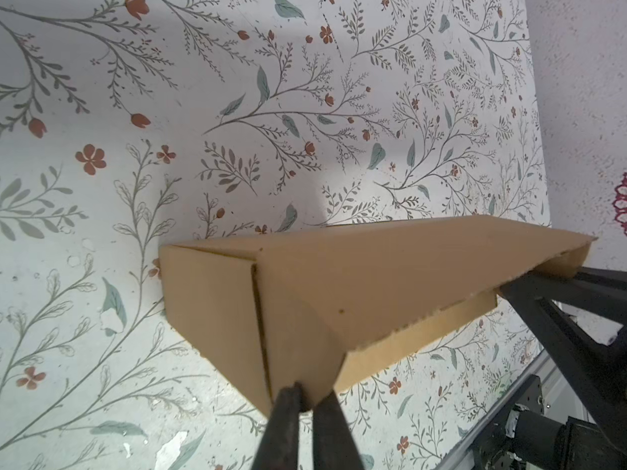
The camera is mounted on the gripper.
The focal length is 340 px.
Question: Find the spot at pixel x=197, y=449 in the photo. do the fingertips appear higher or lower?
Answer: The fingertips are higher in the photo.

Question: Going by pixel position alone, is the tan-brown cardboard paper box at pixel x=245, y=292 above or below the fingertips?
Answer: The tan-brown cardboard paper box at pixel x=245, y=292 appears above the fingertips in the 2D image.

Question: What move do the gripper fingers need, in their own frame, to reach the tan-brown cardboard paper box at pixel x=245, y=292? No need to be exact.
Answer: You'd move 24 millimetres left, 8 millimetres up and 36 millimetres forward.

